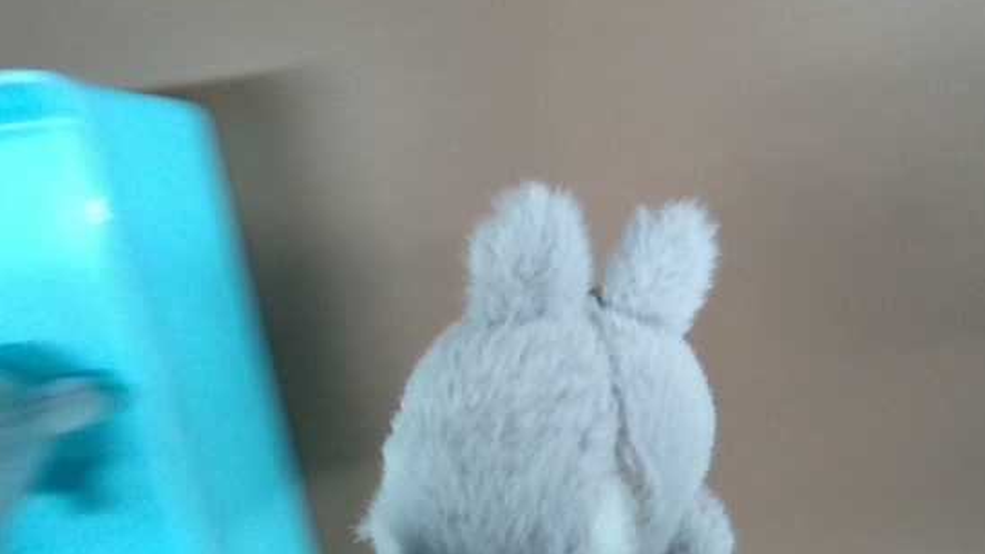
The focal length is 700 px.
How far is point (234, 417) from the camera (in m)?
0.339
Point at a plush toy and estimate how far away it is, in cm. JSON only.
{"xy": [547, 446], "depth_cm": 12.1}
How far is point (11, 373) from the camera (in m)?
0.391
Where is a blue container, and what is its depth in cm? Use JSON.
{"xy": [116, 223], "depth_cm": 26.8}
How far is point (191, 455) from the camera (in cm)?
29.8
